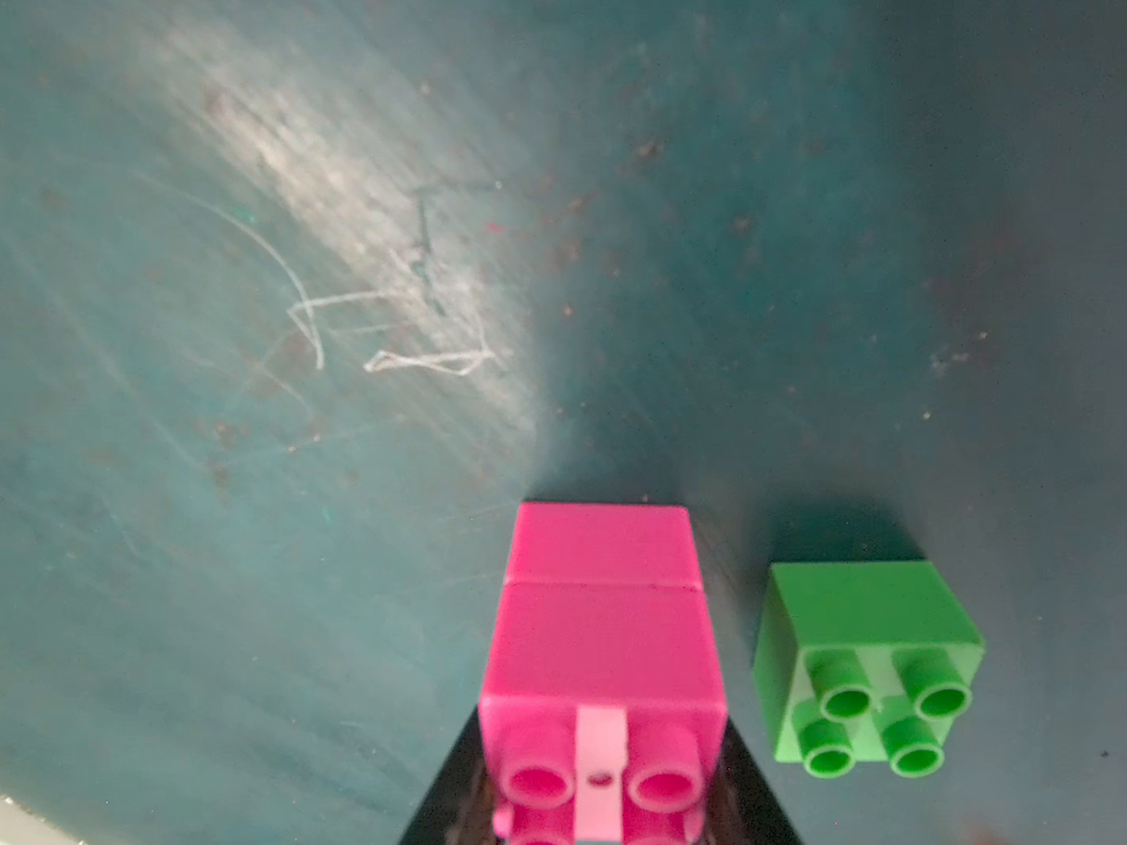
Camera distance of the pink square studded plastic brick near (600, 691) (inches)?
2.8 inches
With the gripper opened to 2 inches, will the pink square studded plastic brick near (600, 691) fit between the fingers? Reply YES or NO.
YES
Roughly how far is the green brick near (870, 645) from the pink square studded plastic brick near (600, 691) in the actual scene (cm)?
5.3 centimeters
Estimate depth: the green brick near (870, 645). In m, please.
0.093 meters
